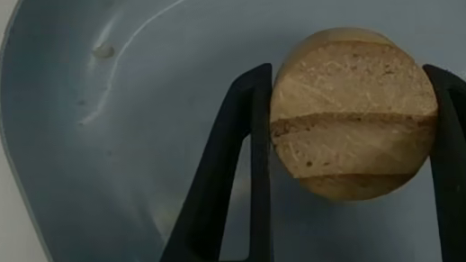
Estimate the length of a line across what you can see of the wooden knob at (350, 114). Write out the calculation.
True span ~ 3.1 cm
Opposite edges: (270, 114), (437, 114)
Apparent span = 437 - 270 = 167 px
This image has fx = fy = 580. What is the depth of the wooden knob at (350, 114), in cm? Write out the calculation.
Depth = focal length * true span / apparent span = 580 * 3.1 / 167 = 10.8 cm
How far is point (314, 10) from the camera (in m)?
0.156
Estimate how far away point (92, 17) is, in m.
0.153
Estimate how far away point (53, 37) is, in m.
0.148
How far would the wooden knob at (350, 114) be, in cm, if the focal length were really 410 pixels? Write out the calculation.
Depth = focal length * true span / apparent span = 410 * 3.1 / 167 = 7.6 cm
